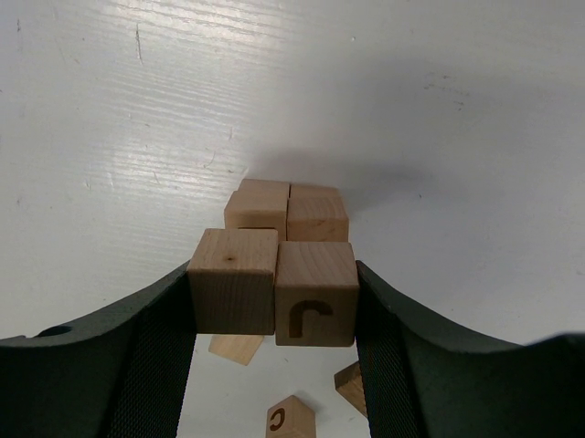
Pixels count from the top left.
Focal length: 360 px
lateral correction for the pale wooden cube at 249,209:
left
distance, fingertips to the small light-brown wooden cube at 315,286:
0.033 meters
